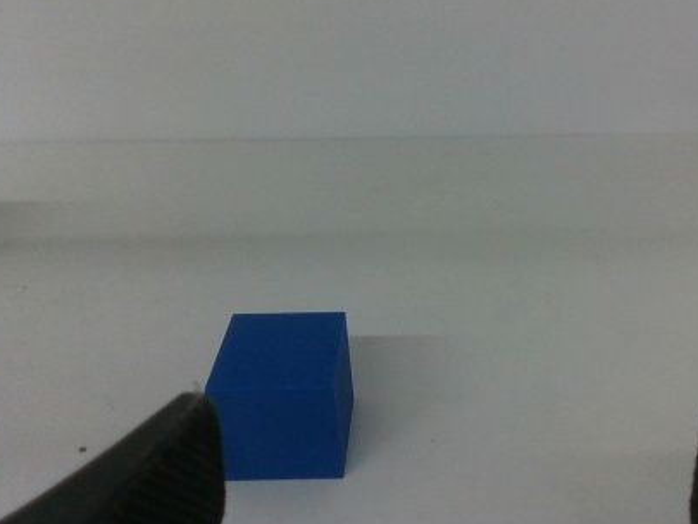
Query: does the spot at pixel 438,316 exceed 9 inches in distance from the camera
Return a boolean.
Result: True
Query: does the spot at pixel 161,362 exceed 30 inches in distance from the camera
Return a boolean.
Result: False
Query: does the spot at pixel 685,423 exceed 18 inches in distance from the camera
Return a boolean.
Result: False
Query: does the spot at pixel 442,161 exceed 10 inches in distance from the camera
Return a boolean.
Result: True
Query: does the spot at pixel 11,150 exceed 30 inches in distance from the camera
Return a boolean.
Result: False
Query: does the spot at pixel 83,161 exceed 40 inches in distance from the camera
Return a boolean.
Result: False
